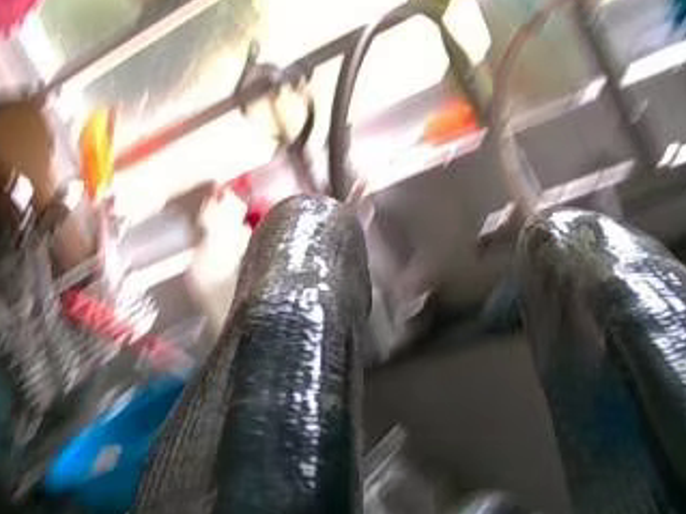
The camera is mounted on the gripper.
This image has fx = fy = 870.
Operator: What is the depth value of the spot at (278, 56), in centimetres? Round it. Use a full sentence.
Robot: The camera sees the spot at (278, 56) at a depth of 75 cm.
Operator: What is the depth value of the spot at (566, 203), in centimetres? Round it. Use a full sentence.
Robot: From the viewpoint of this photo, the spot at (566, 203) is 62 cm away.
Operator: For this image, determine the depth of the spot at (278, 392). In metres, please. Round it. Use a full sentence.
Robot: The distance from the camera to the spot at (278, 392) is 0.07 m.
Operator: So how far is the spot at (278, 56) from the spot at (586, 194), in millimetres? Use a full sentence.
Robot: Between the spot at (278, 56) and the spot at (586, 194), the distance is 299 mm.
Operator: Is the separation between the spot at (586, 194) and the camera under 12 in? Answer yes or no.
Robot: no
